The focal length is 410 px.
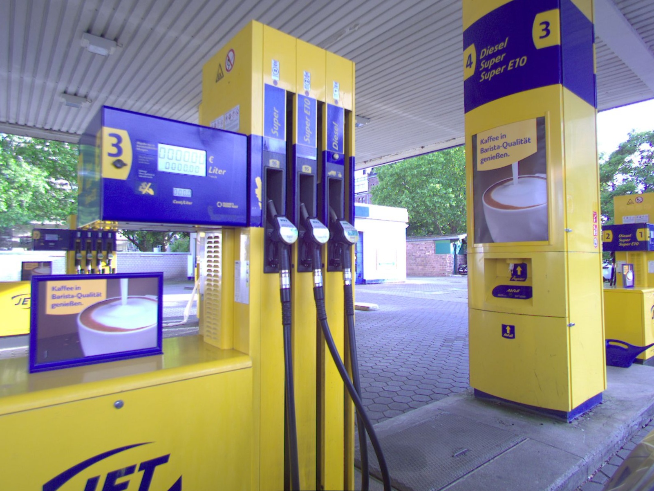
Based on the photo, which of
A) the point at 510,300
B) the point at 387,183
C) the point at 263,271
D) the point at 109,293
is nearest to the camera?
the point at 109,293

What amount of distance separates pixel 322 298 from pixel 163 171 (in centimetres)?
946

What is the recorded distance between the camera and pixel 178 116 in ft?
4.72

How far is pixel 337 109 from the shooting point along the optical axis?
166 centimetres

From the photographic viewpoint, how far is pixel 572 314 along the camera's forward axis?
11.2 m

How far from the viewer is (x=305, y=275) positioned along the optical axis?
10.6m

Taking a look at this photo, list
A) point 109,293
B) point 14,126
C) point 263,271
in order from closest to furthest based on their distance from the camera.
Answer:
point 109,293, point 14,126, point 263,271

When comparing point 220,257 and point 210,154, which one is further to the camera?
point 220,257

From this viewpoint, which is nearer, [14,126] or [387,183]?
[14,126]

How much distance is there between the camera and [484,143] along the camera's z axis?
3.68 meters

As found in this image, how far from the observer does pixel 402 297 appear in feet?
51.2

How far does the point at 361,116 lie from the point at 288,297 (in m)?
13.8

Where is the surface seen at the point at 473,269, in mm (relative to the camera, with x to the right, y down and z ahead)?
(1371, 213, 3793)

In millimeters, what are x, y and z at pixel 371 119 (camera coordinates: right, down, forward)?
(203, -550, 1838)

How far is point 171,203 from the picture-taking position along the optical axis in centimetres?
145

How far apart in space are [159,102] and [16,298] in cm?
720

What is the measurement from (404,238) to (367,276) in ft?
12.9

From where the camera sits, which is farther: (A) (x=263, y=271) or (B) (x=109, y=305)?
(A) (x=263, y=271)

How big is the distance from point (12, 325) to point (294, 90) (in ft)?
24.0

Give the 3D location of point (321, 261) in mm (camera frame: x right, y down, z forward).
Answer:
(-139, 407, 10965)

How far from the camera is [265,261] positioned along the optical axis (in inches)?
847

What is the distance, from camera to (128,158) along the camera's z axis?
4.52 ft

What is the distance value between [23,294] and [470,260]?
696 centimetres
